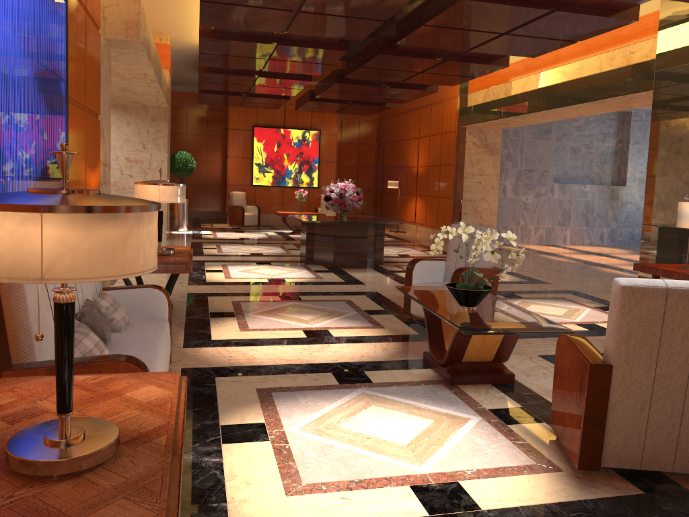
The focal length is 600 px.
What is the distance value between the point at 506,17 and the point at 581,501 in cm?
562

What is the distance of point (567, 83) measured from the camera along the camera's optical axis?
9.90m

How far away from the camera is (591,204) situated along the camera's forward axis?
1495cm

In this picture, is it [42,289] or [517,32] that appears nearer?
[42,289]

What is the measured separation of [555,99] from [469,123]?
10.8ft

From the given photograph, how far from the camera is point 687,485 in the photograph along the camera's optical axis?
2773 millimetres

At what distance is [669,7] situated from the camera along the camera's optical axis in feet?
25.5

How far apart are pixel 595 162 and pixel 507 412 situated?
42.8 feet

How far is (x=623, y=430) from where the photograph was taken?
2756mm

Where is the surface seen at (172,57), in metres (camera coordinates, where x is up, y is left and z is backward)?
(4.27, 4.14, -14.37)

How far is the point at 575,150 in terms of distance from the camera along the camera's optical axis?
14965 millimetres

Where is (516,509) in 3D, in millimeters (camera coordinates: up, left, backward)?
(-1156, -724, -2510)

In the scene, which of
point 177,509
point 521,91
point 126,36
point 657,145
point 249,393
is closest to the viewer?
point 177,509

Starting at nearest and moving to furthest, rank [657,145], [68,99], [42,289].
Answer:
[42,289]
[68,99]
[657,145]

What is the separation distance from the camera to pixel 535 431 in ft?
10.9

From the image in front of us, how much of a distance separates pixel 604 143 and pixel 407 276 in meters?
11.3

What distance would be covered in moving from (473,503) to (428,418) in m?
0.92

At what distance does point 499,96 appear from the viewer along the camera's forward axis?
12.3 metres

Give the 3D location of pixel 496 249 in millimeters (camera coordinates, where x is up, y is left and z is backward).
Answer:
(-326, -3366, -13167)

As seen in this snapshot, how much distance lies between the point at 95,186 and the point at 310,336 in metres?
2.41

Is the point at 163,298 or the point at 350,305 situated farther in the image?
the point at 350,305

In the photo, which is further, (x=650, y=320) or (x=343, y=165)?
(x=343, y=165)

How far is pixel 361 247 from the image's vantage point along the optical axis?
30.8ft
